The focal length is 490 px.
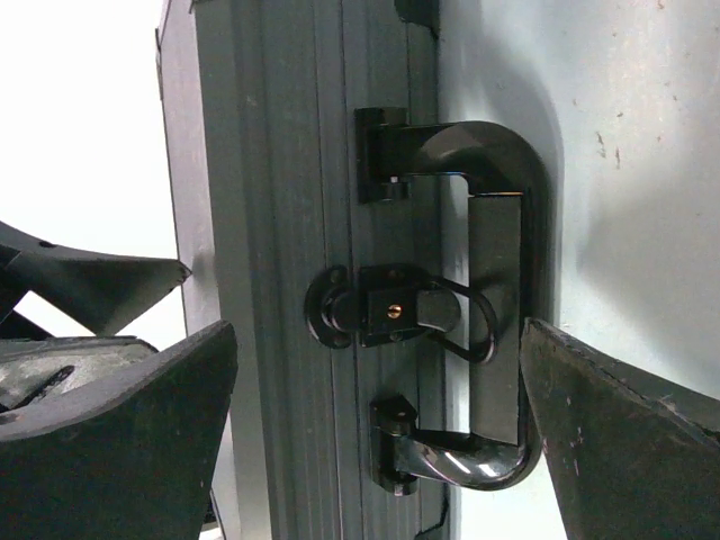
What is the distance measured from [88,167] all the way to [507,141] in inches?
29.32

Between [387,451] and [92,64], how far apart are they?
29.44 inches

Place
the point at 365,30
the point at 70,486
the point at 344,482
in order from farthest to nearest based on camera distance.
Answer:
the point at 344,482, the point at 365,30, the point at 70,486

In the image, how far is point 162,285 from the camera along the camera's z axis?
0.29 meters

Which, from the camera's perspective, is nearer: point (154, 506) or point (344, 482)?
point (154, 506)

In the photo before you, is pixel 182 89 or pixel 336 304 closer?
pixel 336 304

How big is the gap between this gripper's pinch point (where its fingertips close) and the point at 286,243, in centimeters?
5.3

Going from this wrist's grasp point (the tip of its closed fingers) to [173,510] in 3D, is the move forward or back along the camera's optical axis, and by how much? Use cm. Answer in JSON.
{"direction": "back", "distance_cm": 4.5}

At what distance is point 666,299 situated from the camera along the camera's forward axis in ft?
0.42

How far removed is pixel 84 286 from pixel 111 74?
568 mm

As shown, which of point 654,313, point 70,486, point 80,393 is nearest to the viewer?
point 70,486

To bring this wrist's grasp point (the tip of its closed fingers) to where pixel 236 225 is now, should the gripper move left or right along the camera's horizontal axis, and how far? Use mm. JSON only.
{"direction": "left", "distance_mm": 50}

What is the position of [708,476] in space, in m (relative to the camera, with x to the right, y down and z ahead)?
(0.047, 0.028, 0.062)

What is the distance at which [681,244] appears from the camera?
0.12 m

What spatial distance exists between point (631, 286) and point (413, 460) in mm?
108

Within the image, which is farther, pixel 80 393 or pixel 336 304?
pixel 336 304

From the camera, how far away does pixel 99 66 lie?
71.7 centimetres

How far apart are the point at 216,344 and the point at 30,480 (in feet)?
0.22

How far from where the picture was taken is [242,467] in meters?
0.19

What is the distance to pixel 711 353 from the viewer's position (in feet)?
0.39

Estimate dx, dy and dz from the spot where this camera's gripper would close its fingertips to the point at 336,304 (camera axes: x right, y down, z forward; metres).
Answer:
(-0.014, -0.005, 0.034)

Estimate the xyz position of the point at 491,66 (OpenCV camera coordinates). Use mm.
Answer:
(49, -77, 180)

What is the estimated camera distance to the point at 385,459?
204mm

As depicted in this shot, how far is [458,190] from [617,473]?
140mm

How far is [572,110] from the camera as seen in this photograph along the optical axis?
0.15m

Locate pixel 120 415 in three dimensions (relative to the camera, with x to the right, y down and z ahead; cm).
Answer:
(-4.1, 2.5, 8.3)

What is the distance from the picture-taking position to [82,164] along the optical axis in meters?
0.73
